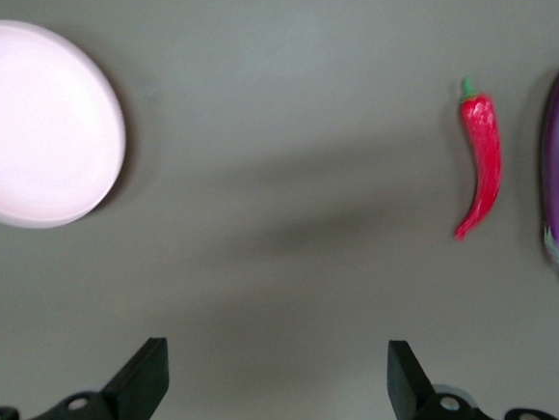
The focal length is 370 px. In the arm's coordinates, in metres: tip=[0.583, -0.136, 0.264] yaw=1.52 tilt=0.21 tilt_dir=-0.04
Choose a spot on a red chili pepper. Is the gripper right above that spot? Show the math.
Red chili pepper: pixel (478, 115)
Going straight down, the gripper lands at: (292, 190)
Gap right in the image ≈ 0.192 m
Gap up in the image ≈ 0.079 m
Image right, in the arm's axes = (cos(yaw), sin(yaw)) = (cos(1.52), sin(1.52)) = (0.051, 0.999)
Image up, in the arm's axes = (-sin(yaw), cos(yaw)) = (-0.999, 0.051)
Move = gap right * image right + gap up * image up = 0.192 * (0.051, 0.999) + 0.079 * (-0.999, 0.051) = (-0.069, 0.196) m
Goal = tip + move = (0.583, -0.136) + (-0.069, 0.196) = (0.514, 0.060) m
Distance to move = sqrt((-0.069)^2 + 0.196^2) = 0.208 m
Lined up (within 0.02 m)? 0.208 >= 0.02, so no
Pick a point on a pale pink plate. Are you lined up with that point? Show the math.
Pale pink plate: pixel (59, 138)
Going straight down, the gripper lands at: (292, 190)
Gap right in the image ≈ -0.245 m
Gap up in the image ≈ 0.065 m
Image right, in the arm's axes = (cos(yaw), sin(yaw)) = (cos(1.52), sin(1.52)) = (0.051, 0.999)
Image up, in the arm's axes = (-sin(yaw), cos(yaw)) = (-0.999, 0.051)
Move = gap right * image right + gap up * image up = -0.245 * (0.051, 0.999) + 0.065 * (-0.999, 0.051) = (-0.077, -0.241) m
Goal = tip + move = (0.583, -0.136) + (-0.077, -0.241) = (0.506, -0.377) m
Distance to move = sqrt((-0.077)^2 + (-0.241)^2) = 0.253 m
Lined up (within 0.02 m)? 0.253 >= 0.02, so no
